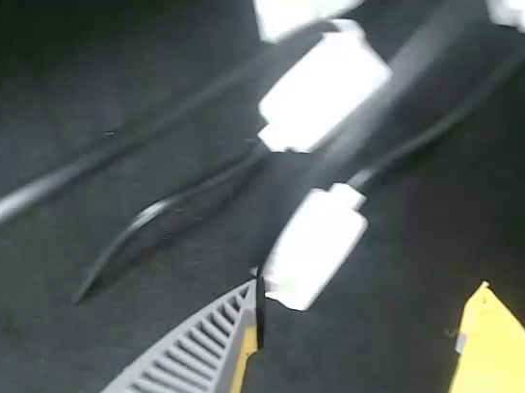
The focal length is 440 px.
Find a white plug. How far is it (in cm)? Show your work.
Position in the image: (314, 246)
Opposite edges: (275, 300), (353, 188)
Size in pixels = √((353 - 275)² + (300 - 188)²) = 136 px
Real size ≈ 5.9 cm
Distance = focal length × real size / size in pixels = 440 × 5.9 / 136 = 19.1 cm
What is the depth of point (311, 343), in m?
0.205
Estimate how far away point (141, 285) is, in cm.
21.2
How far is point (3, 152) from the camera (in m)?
0.218
